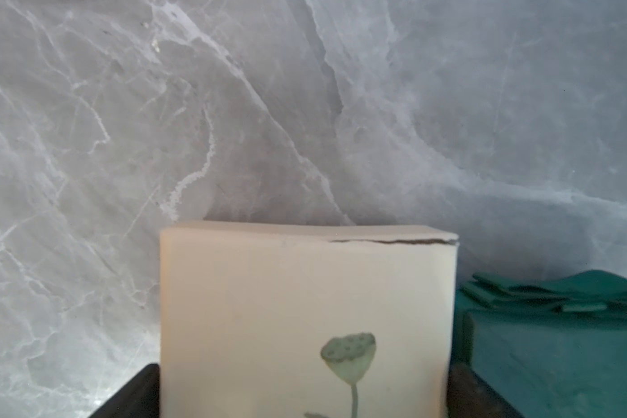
On the horizontal axis of the image, the gripper is positioned relative to the green box seen at column 583, row 365 on the left.
To place the green box seen at column 583, row 365 at the cream box seen at column 303, row 295, the robot would have to move it horizontally to the left in the image.
The vertical direction in the picture that takes the green box seen at column 583, row 365 to the cream box seen at column 303, row 295 is up.
